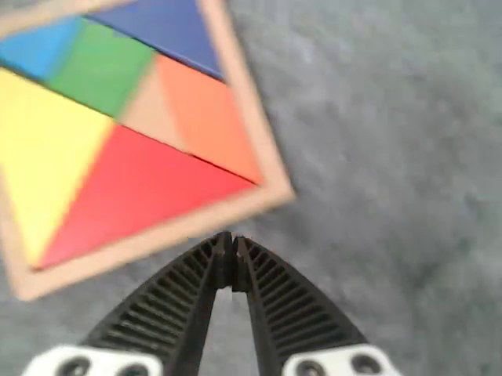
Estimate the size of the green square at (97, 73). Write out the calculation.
Physical size ≈ 3.5 cm
Opposite edges: (81, 103), (120, 34)
Size in the image = sqrt((120 - 81)^2 + (103 - 34)^2) = 79 px
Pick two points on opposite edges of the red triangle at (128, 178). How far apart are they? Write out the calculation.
Physical size ≈ 4.2 cm
Opposite edges: (111, 136), (147, 226)
Size in the image = sqrt((147 - 111)^2 + (226 - 136)^2) = 97 px
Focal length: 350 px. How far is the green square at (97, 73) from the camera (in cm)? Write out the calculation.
Distance from the camera = focal length * physical size / size in the image = 350 * 3.5 / 79 = 15.5 cm
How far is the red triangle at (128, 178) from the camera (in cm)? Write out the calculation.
Distance from the camera = focal length * physical size / size in the image = 350 * 4.2 / 97 = 15.2 cm
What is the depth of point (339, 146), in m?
0.167
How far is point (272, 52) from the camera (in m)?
0.169
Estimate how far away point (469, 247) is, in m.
0.167
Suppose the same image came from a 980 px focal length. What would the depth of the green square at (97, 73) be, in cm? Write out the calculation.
Distance from the camera = focal length * physical size / size in the image = 980 * 3.5 / 79 = 43.4 cm
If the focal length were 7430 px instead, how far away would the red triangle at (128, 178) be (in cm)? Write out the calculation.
Distance from the camera = focal length * physical size / size in the image = 7430 * 4.2 / 97 = 321.7 cm
